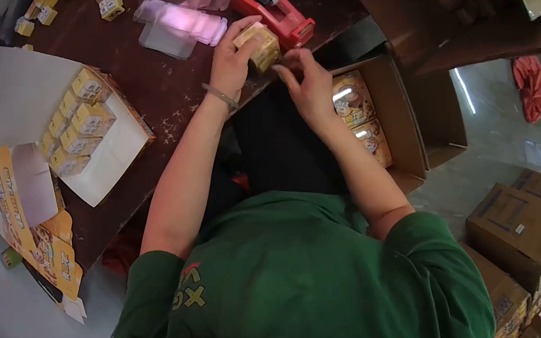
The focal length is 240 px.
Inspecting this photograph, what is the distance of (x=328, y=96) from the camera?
35.8 cm

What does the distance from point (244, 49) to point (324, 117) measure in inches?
6.34

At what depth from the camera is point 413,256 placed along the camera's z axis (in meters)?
0.219

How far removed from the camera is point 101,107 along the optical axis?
0.366 meters

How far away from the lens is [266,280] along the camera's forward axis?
0.214 m

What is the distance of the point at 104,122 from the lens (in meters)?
0.366

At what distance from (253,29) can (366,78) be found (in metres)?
0.587

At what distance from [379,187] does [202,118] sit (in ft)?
0.972

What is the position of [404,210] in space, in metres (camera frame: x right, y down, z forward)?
(0.241, 0.073, 0.378)

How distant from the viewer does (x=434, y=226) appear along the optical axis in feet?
0.879

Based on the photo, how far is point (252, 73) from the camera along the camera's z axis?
0.394m

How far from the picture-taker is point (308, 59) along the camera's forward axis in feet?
1.077

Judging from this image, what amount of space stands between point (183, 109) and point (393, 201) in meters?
0.406

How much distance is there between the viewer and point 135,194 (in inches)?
17.68

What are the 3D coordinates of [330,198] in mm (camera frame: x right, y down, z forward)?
(112, 55, 436)

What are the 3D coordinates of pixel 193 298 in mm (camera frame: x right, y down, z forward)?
(-76, 124, 197)
